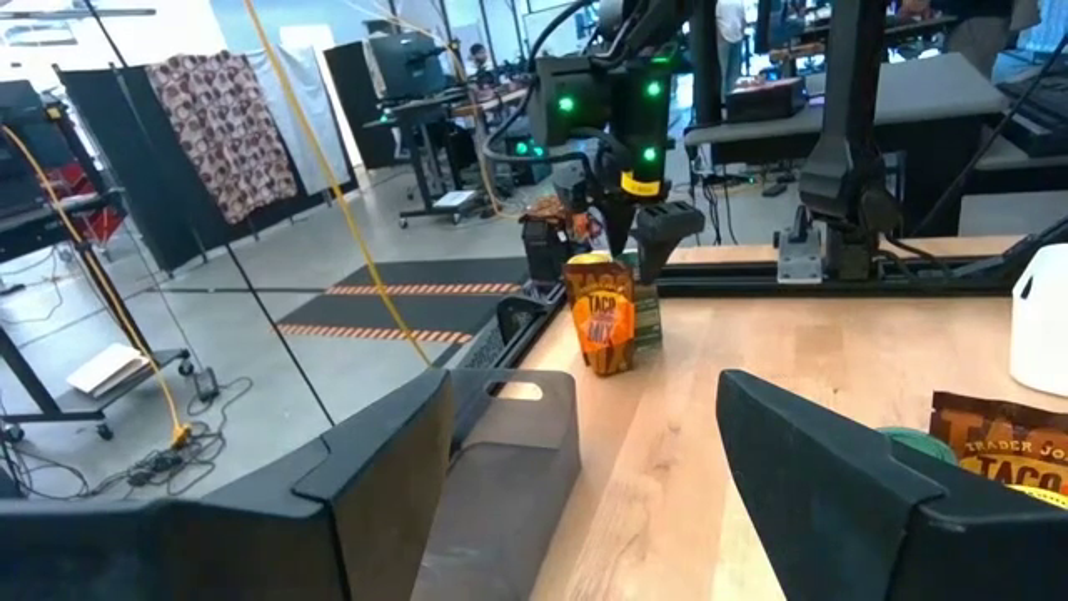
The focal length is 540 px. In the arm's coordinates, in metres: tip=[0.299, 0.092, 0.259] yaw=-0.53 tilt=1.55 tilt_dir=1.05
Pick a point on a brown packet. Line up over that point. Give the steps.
Brown packet: pixel (1007, 436)
Going straight down, the gripper lands: below the image
Error right in the image ≈ 0.211 m
Error up in the image ≈ 0.147 m
Image right, in the arm's axes = (cos(yaw), sin(yaw)) = (cos(-0.53), sin(-0.53)) = (0.863, -0.506)
Image up, in the arm's axes = (-sin(yaw), cos(yaw)) = (0.506, 0.863)
Move = error right · image right + error up · image up = 0.211 · (0.863, -0.506) + 0.147 · (0.506, 0.863) = (0.256, 0.020) m
New position = tip + move = (0.299, 0.092) + (0.256, 0.020) = (0.555, 0.112) m
Distance to move = √(0.256² + 0.020²) = 0.257 m
Already lined up (within 0.02 m)? 0.257 ≥ 0.02, so no
